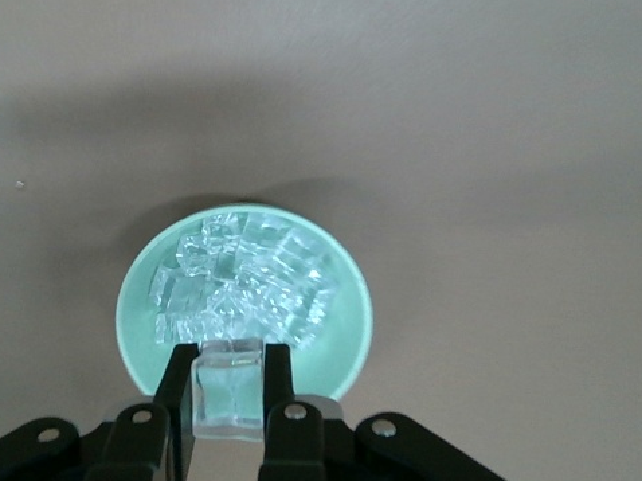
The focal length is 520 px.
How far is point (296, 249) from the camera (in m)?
0.285
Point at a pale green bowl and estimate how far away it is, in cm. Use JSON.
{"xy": [325, 368], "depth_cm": 29.2}
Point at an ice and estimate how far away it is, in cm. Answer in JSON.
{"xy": [227, 366], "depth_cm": 14.4}
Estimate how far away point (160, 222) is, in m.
0.313
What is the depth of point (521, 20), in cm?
28.8
